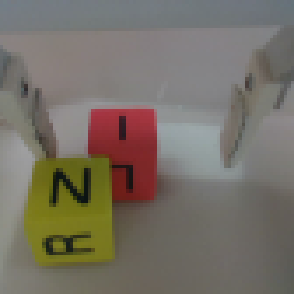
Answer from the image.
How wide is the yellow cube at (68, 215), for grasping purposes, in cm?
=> 3.3 centimetres
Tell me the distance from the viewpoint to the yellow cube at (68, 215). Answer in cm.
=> 14.3 centimetres
